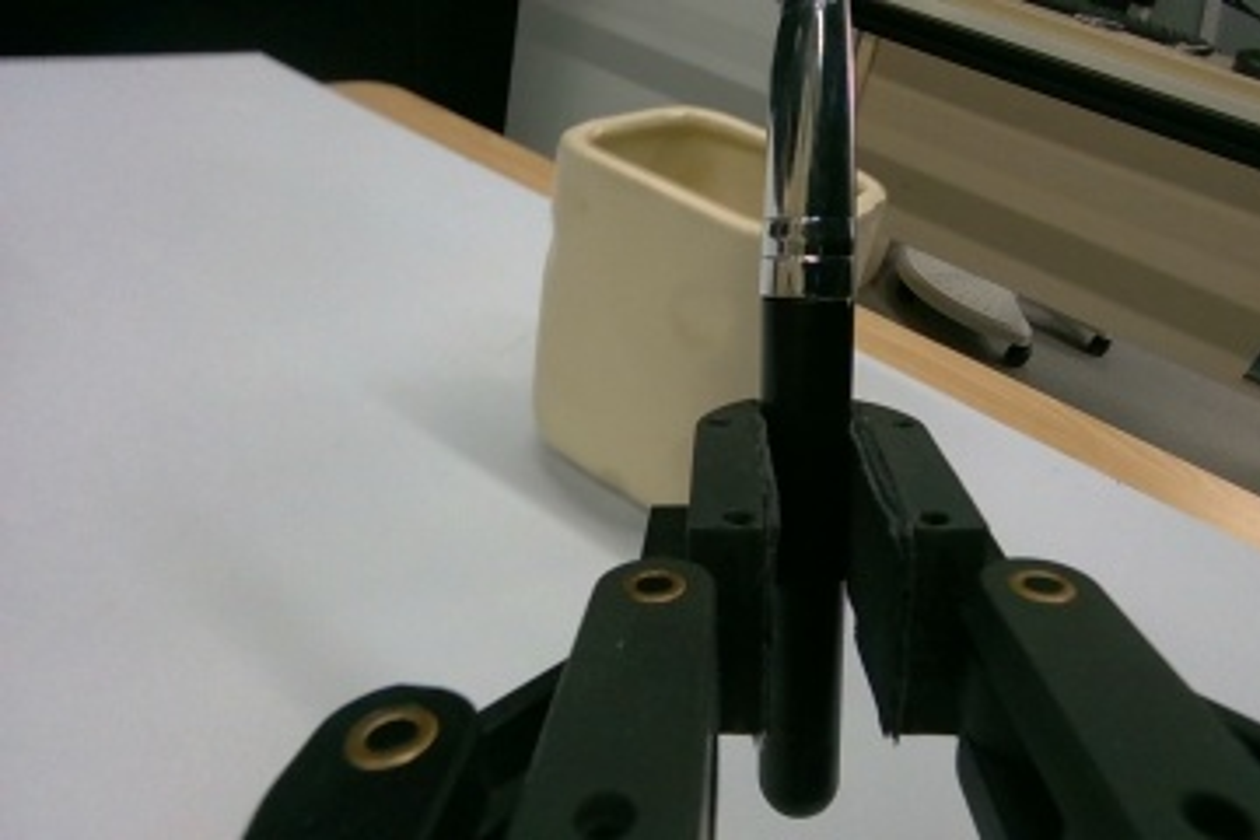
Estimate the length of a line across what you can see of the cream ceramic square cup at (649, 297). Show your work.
Physical size ≈ 12.3 cm
Endpoints: (643, 502), (656, 110)
Apparent size = √((656 − 643)² + (502 − 110)²) = 392 px
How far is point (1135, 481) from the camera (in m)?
0.381
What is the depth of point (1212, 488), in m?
0.396
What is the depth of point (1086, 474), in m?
0.337
